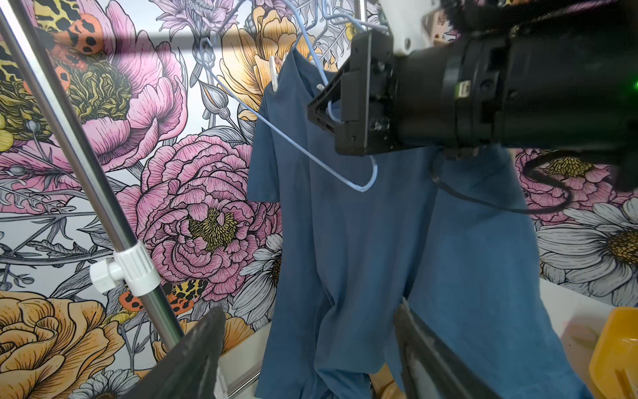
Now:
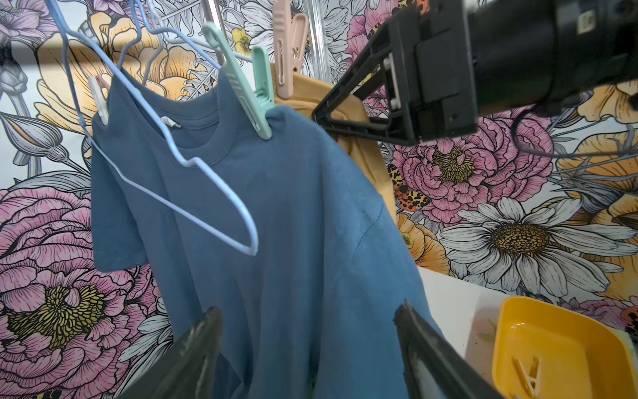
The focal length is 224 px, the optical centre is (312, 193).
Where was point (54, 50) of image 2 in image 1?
[231, 37]
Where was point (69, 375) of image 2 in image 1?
[213, 273]
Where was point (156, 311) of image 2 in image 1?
[264, 245]
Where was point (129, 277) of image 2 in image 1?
[252, 214]
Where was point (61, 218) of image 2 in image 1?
[221, 160]
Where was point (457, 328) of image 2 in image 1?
hidden
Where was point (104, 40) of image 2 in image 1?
[259, 28]
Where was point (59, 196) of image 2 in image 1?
[222, 144]
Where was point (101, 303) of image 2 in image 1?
[235, 227]
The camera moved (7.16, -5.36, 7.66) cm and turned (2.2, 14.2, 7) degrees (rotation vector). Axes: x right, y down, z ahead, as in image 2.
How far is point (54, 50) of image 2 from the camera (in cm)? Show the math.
Match in image 1: (231, 37)
Lens distortion: small, but non-square pixels can throw off triangulation
Depth ≈ 31.9 cm
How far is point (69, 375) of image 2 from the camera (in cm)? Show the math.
Match in image 1: (213, 273)
Lens distortion: small, but non-square pixels can throw off triangulation
Depth ≈ 36.2 cm
